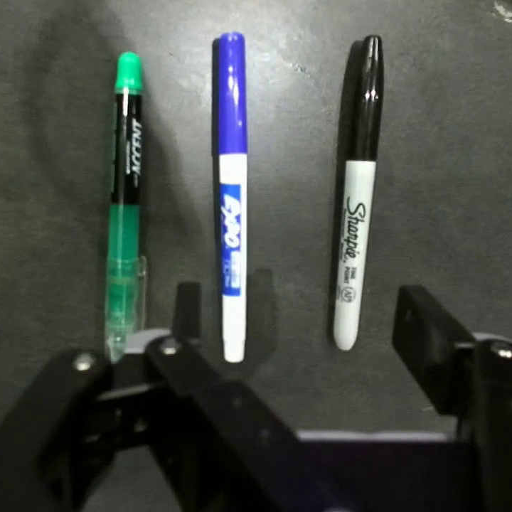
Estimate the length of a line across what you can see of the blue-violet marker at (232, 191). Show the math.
True size ≈ 13.5 cm
Edges: (229, 33), (237, 362)
Apparent size = √((237 - 229)² + (362 - 33)²) = 329 px
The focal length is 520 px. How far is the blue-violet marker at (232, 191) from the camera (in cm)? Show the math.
Depth = focal length × true size / apparent size = 520 × 13.5 / 329 = 21.3 cm
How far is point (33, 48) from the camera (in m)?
0.194
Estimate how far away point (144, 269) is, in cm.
21.4
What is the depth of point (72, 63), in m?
0.198
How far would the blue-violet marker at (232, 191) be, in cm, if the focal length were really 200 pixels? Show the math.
Depth = focal length × true size / apparent size = 200 × 13.5 / 329 = 8.2 cm
